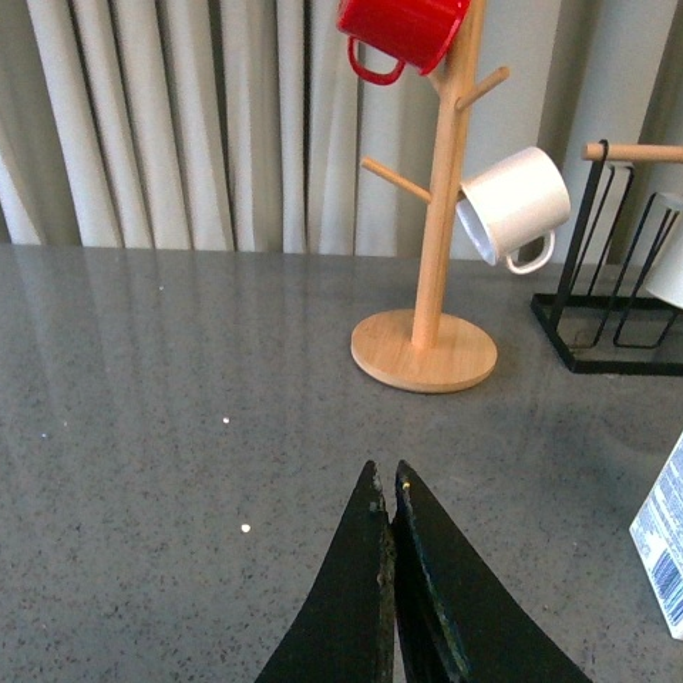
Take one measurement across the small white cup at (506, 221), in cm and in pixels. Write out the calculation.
Real span ~ 8.7 cm
Endpoints: (471, 240), (566, 189)
Span in pixels = sqrt((566 - 471)**2 + (240 - 189)**2) = 108 px
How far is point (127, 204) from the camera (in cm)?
67.1
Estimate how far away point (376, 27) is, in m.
0.349
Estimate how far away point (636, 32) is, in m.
0.556
